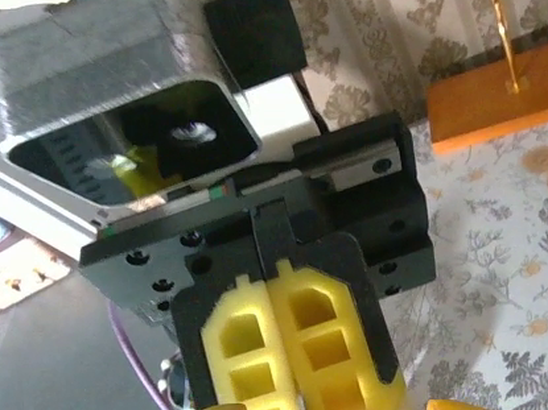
What's the depth of the spot at (289, 203) in this frame?
roughly 5.5 in
Depth to the spot at (538, 371), please.
roughly 14.5 in
How far does the spot at (546, 119) lie from the point of view of this shot?
roughly 20.9 in
How far is the spot at (326, 74) from where the picture was taken?
roughly 27.1 in
How far is the spot at (222, 347) from where the picture was taken?
roughly 5.0 in
is the spot at (296, 309) closer than 7 in to the camera
yep
